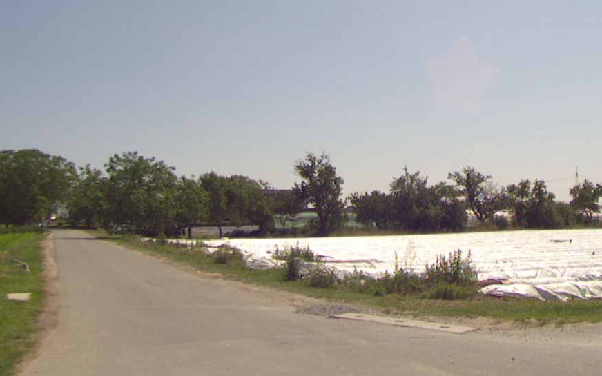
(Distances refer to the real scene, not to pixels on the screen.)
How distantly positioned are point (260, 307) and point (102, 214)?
56504mm

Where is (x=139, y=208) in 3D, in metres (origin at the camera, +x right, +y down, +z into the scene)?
(-15.12, 1.91, 66.45)

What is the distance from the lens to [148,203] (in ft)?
217

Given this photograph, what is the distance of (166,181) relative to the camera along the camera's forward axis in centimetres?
7073

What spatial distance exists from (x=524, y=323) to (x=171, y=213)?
58925mm

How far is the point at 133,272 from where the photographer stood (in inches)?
868

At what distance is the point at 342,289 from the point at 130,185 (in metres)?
55.8

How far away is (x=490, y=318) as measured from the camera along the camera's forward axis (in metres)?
10.9

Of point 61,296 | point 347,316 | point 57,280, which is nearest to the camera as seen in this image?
point 347,316

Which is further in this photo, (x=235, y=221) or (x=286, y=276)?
(x=235, y=221)

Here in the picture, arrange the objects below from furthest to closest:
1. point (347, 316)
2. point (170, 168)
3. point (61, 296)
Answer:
point (170, 168), point (61, 296), point (347, 316)

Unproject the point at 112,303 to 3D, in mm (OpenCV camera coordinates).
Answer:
(-3606, 2155, 13558)

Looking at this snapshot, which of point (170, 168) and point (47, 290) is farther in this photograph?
point (170, 168)

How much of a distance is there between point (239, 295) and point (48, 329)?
4.85 metres

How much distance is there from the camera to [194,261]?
26.5 meters

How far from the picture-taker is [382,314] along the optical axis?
11.5 metres

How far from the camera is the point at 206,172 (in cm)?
7387

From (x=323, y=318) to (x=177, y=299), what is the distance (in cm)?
400

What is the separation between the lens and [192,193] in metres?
69.7

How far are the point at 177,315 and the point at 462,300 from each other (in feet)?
17.5

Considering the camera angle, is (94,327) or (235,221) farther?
(235,221)

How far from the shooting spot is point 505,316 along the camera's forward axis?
430 inches

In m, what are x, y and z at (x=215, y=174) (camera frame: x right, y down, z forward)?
(-8.88, -1.39, 73.28)
